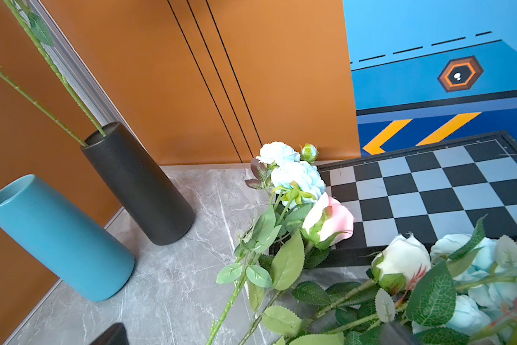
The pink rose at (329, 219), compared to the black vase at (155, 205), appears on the right side in the image.
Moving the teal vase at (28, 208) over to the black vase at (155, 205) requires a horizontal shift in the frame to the right.
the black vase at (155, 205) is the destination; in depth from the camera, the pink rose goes farther
